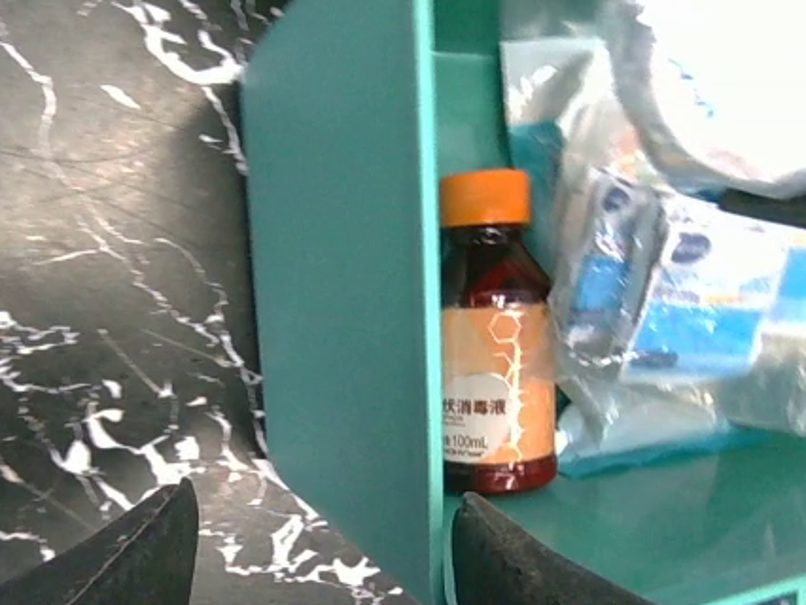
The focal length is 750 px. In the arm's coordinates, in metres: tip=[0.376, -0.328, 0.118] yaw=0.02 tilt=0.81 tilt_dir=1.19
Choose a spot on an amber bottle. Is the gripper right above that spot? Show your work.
Amber bottle: at (500, 407)
Going straight down, the gripper lands at: (211, 430)
Error right in the picture ≈ 0.066 m
Error up in the picture ≈ 0.013 m
Picture right, in the arm's axes = (cos(yaw), sin(yaw)) = (cos(0.02), sin(0.02)) = (1.000, 0.020)
Picture up, in the arm's axes = (-sin(yaw), cos(yaw)) = (-0.020, 1.000)
Move = error right * picture right + error up * picture up = 0.066 * (1.000, 0.020) + 0.013 * (-0.020, 1.000) = (0.066, 0.014) m
New position = tip + move = (0.376, -0.328) + (0.066, 0.014) = (0.442, -0.314) m
Distance to move = sqrt(0.066^2 + 0.014^2) = 0.067 m
Lined up (within 0.02 m)? 0.067 >= 0.02, so no
